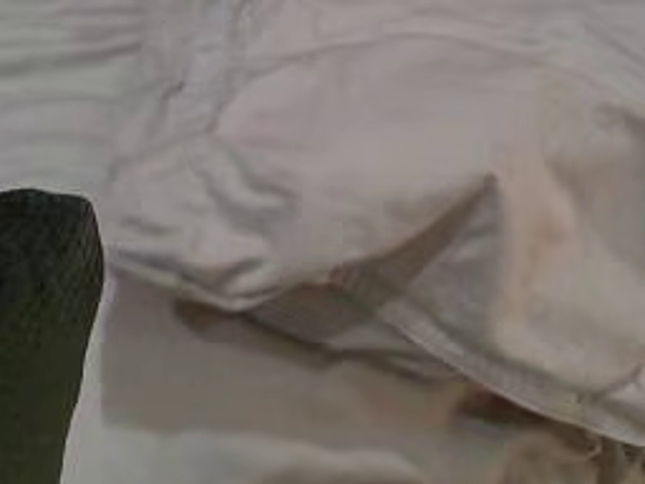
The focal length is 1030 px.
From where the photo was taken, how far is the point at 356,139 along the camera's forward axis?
1.221 feet

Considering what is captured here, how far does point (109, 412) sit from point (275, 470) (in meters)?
0.064

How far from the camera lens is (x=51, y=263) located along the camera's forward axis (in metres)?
0.089

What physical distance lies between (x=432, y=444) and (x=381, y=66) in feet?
0.509

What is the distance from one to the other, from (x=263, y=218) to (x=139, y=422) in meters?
0.086

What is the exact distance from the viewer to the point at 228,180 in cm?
36.1

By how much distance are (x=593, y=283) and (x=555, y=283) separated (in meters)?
0.020

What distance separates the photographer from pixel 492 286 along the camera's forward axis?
386 millimetres

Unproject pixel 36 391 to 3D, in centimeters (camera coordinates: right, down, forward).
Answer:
(-2.4, 1.2, 8.6)

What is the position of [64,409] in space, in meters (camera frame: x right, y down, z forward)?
(-0.024, 0.016, 0.099)

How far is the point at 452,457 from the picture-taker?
43.1 cm

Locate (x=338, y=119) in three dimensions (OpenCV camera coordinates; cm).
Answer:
(0.6, -4.6, 38.0)

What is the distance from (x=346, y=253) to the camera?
357mm

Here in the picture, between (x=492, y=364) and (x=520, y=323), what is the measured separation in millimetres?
19

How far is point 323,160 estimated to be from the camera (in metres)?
0.364

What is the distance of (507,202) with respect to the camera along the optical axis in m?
0.376

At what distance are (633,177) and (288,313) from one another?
0.502 feet

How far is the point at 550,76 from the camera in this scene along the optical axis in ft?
1.340
